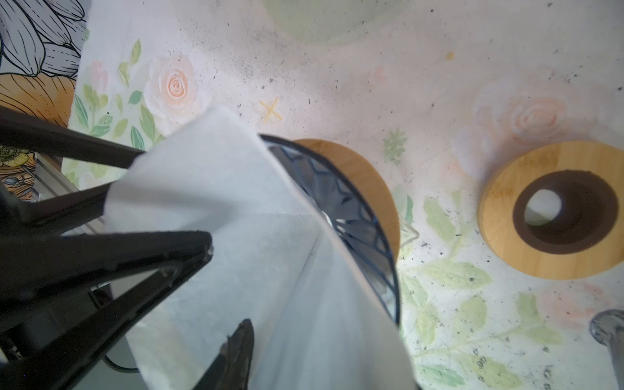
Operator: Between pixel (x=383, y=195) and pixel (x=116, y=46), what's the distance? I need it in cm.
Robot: 41.0
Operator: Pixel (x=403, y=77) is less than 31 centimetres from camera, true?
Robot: yep
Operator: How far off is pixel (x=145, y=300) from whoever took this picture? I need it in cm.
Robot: 7.4
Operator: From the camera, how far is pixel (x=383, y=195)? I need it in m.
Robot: 0.112
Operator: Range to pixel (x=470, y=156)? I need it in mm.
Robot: 199
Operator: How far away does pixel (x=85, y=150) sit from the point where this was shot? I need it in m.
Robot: 0.091
